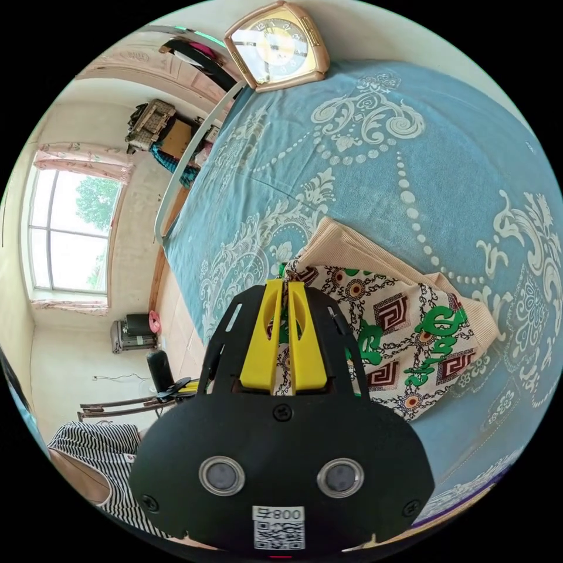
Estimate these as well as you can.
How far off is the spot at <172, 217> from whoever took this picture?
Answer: Maybe 301.8 cm.
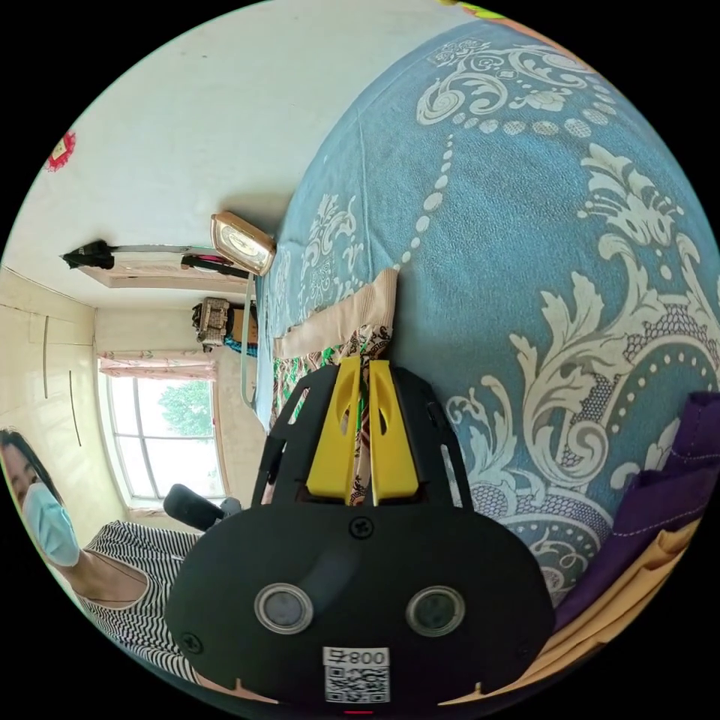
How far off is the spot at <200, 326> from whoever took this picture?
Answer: Maybe 271.6 cm.
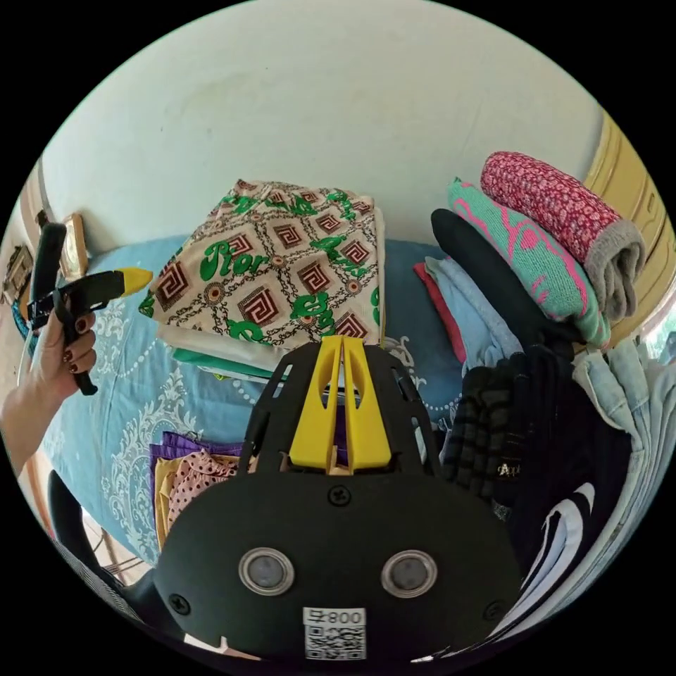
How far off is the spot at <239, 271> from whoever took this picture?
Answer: Maybe 31.0 cm.
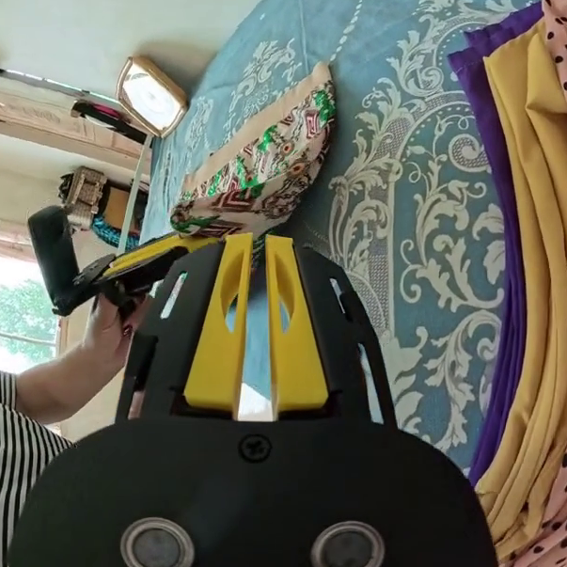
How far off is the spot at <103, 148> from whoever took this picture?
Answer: Maybe 244.7 cm.
